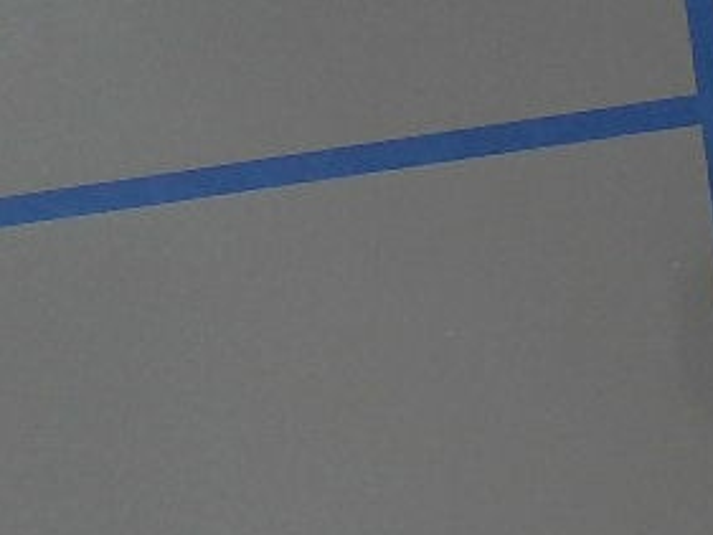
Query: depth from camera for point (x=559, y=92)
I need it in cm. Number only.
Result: 38.9
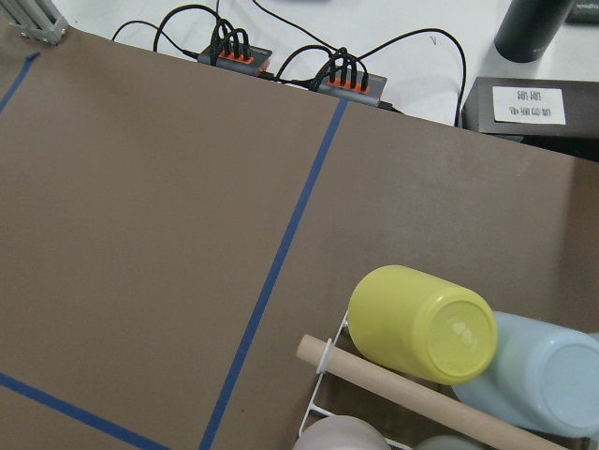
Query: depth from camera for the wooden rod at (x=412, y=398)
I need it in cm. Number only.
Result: 22.2
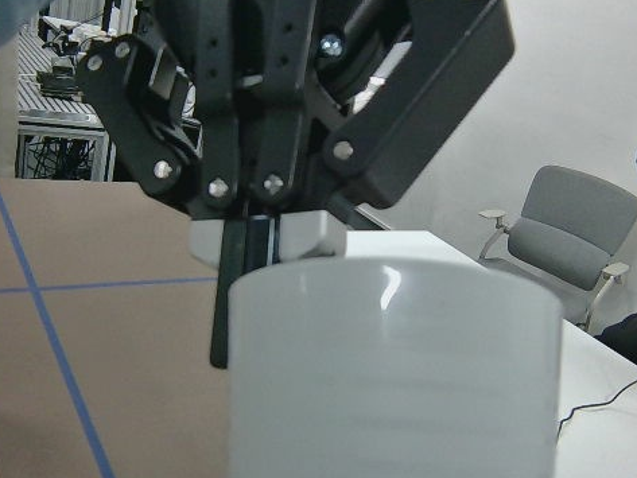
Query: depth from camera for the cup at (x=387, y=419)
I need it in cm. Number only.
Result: 11.1
